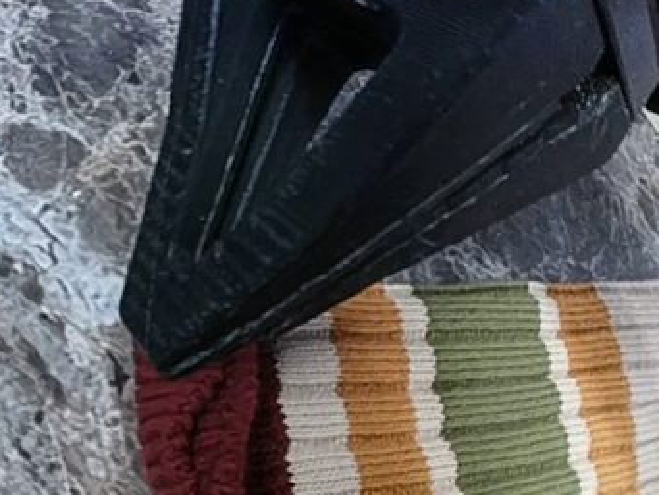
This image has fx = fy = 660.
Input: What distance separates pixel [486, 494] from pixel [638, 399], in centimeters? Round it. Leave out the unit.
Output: 6
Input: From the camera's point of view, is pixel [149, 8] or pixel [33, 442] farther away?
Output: pixel [149, 8]
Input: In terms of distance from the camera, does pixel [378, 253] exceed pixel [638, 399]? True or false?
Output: False
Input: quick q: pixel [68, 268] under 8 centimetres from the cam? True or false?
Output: False
